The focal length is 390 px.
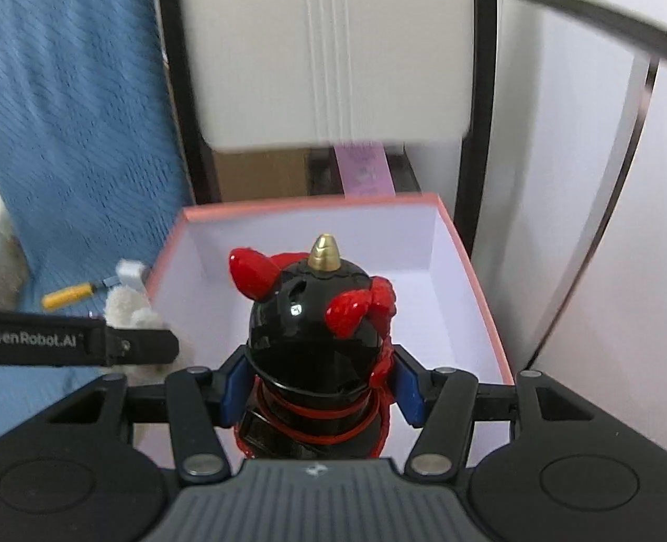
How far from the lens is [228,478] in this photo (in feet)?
0.18

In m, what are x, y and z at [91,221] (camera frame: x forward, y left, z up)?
(0.472, 0.349, 0.069)

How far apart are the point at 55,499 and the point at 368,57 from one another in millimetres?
399

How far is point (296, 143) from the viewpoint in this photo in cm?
40.3

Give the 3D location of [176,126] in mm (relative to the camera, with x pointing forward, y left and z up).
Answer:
(387, 176, 163)

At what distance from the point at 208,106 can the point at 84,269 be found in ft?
1.14

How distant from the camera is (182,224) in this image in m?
0.42

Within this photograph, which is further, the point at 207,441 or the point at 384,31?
the point at 384,31

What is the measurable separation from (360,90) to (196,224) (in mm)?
244

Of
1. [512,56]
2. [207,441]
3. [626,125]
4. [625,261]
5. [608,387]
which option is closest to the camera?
[207,441]

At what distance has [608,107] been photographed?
0.25 metres

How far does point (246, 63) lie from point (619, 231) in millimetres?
392

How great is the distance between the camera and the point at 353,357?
105mm

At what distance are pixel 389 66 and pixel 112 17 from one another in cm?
30.5

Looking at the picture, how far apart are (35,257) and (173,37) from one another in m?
0.45

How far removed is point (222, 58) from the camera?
34.0cm

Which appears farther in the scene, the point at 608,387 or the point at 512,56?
the point at 512,56

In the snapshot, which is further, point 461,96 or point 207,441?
point 461,96

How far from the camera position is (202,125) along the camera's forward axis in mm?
387

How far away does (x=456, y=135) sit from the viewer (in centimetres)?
39.2

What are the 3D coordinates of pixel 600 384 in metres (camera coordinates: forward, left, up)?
(0.303, -0.267, -0.114)

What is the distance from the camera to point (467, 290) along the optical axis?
13.71 inches

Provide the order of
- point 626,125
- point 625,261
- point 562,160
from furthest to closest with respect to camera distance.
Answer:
point 562,160
point 625,261
point 626,125
